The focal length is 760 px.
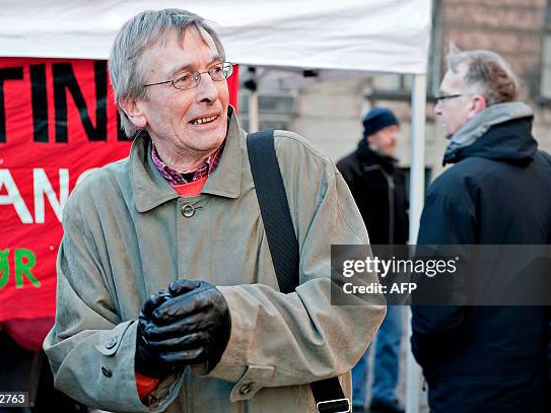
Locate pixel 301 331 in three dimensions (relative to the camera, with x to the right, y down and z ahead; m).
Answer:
(0.06, 0.27, 1.63)

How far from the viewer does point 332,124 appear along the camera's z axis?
462 inches

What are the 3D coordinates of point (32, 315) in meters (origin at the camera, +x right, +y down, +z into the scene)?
(-0.92, 0.41, 2.88)

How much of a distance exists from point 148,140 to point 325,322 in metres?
0.68

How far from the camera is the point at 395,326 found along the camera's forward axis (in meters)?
5.14

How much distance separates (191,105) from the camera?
5.95 feet

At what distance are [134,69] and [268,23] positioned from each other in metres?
1.23

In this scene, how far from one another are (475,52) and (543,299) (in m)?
1.05

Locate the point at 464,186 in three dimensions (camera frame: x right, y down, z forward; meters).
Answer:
(0.69, -0.07, 2.79)

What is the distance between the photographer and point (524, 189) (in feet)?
9.29

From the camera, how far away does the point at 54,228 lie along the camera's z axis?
2.89 meters

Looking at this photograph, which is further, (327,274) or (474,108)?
(474,108)

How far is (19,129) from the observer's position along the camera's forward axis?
2.87m

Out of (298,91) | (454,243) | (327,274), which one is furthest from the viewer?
(298,91)

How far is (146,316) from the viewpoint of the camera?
1.53 metres

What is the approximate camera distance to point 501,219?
110 inches

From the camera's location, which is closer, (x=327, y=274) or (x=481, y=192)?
(x=327, y=274)

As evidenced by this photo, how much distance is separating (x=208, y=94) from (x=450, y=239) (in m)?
1.30

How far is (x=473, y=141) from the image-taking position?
2956mm

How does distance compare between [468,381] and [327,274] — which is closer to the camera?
[327,274]

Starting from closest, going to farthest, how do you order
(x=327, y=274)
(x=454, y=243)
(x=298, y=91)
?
(x=327, y=274) → (x=454, y=243) → (x=298, y=91)

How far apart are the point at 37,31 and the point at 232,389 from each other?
1.70 meters

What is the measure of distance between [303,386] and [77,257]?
2.00 ft
